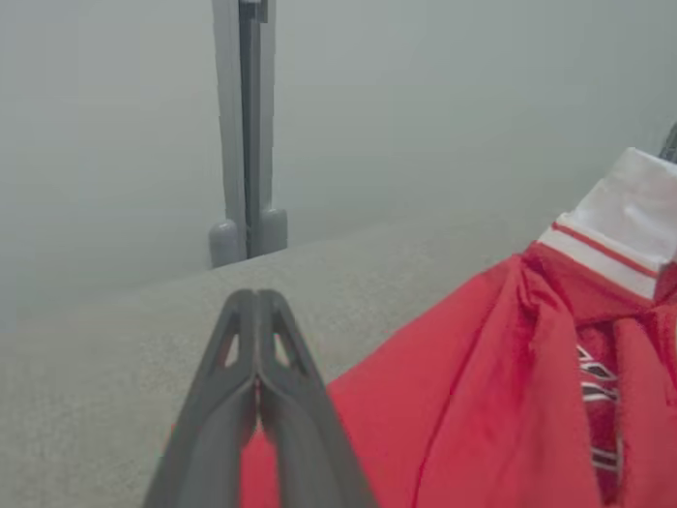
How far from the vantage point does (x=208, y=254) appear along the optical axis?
615mm

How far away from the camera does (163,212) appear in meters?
0.547

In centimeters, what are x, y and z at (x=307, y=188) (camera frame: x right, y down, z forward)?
(-4.5, -9.2, 66.4)

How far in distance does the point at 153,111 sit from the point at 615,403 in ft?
1.523

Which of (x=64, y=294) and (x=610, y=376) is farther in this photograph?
(x=64, y=294)

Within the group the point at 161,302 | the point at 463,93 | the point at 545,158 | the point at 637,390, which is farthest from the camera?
the point at 545,158

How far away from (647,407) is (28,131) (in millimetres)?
504

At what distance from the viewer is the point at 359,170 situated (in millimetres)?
699

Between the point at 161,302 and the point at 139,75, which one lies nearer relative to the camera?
the point at 161,302

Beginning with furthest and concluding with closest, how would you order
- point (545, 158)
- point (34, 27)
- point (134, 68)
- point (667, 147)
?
point (667, 147), point (545, 158), point (134, 68), point (34, 27)

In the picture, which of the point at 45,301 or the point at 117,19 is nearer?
the point at 117,19

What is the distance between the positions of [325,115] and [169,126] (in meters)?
0.208

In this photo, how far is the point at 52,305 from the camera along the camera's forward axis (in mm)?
513

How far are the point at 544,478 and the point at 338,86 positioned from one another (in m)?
0.539

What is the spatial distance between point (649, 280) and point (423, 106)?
0.495 metres

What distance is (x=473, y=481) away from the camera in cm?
15.9

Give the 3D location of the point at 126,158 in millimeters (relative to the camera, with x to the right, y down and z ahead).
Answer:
(-229, -105, 488)

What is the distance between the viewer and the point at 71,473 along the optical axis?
0.173 metres

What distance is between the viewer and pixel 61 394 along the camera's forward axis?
0.208 meters

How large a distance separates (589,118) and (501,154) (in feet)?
0.652

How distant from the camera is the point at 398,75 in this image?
2.128 ft

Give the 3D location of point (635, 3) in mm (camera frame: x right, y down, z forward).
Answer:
(465, -395, 814)

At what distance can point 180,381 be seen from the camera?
222mm
